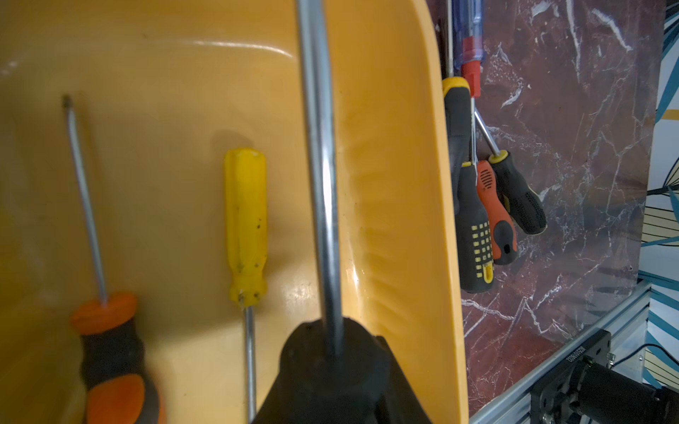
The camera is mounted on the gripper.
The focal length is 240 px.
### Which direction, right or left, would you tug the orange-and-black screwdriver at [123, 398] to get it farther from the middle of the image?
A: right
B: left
B

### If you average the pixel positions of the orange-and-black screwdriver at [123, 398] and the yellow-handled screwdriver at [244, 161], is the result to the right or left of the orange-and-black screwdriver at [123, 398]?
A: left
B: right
B

